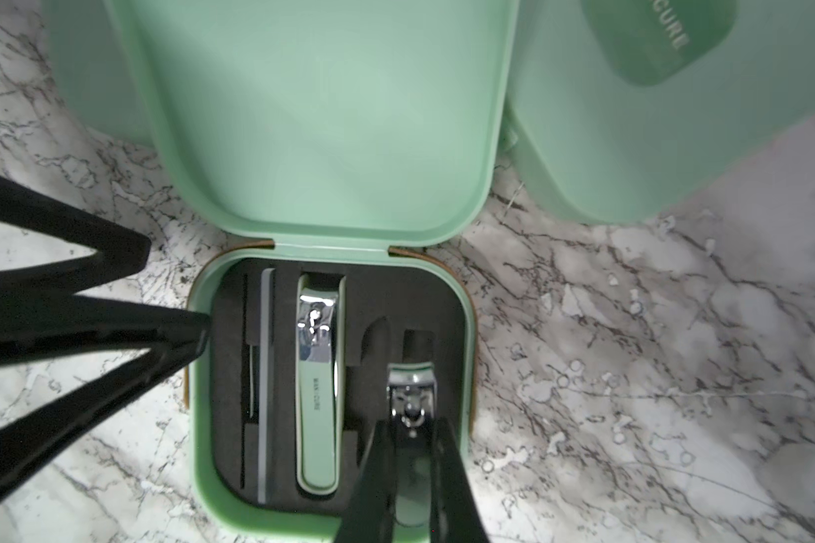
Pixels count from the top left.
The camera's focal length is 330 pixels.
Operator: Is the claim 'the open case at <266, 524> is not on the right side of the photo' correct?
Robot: Yes
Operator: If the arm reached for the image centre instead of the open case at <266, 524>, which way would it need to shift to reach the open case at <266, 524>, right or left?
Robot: Left
